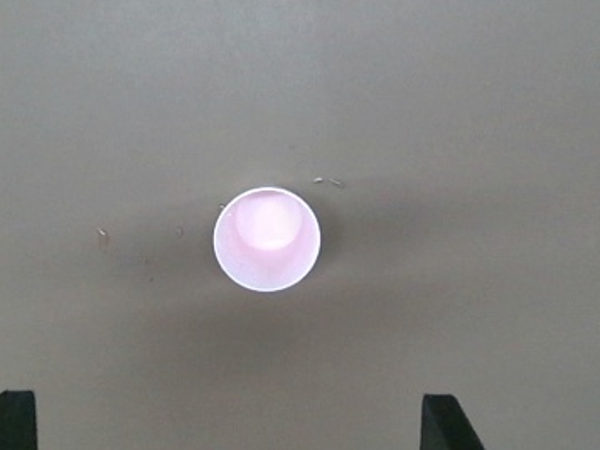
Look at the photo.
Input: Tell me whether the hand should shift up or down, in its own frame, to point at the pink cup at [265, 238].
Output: Down.
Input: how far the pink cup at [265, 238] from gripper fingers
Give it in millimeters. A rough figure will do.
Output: About 383 mm.
